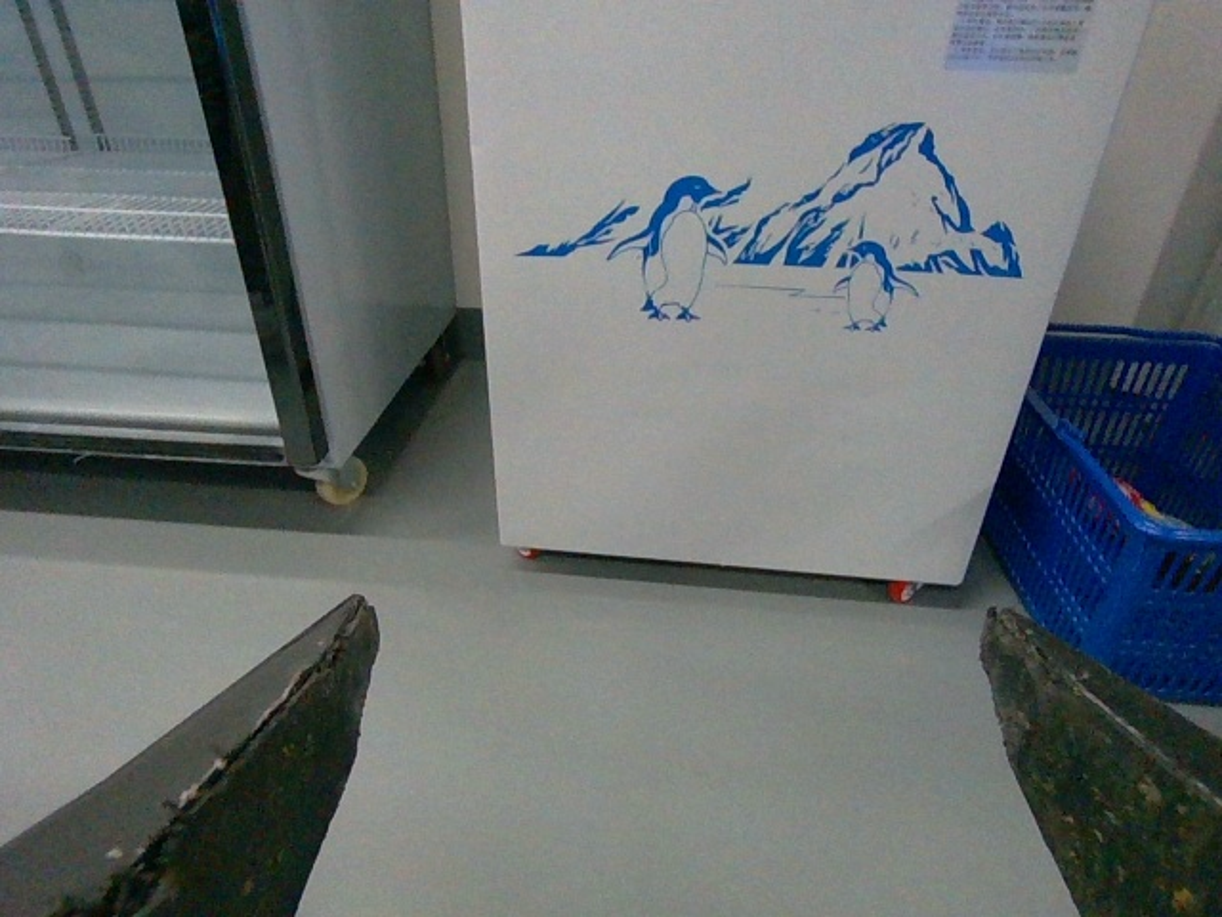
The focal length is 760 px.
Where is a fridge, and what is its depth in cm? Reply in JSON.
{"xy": [774, 224], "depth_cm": 63.0}
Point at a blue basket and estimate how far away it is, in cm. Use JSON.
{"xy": [1142, 593], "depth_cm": 66.4}
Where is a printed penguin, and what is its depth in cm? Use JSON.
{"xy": [676, 243], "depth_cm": 65.1}
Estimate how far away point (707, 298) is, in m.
0.672
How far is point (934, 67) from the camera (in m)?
0.566
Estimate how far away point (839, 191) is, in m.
0.611
